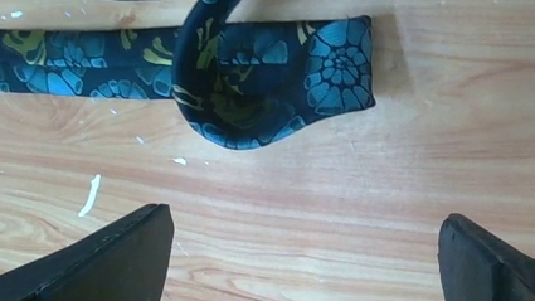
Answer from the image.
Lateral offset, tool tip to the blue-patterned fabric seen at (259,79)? Left by 21mm.
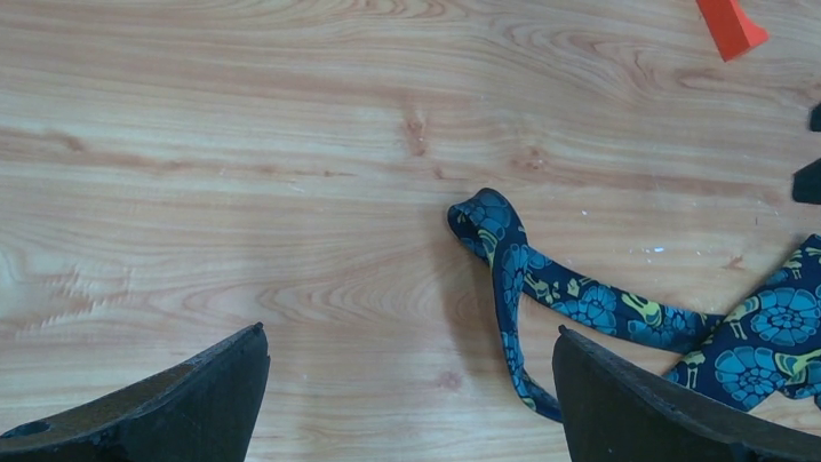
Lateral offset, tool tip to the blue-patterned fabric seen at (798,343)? Right by 277mm.
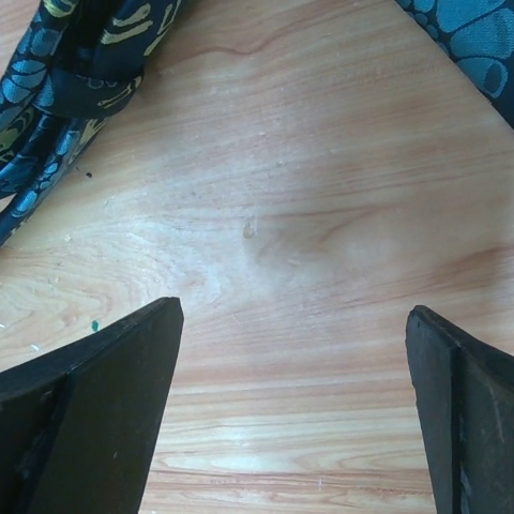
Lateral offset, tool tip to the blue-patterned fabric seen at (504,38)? Right by 59mm.
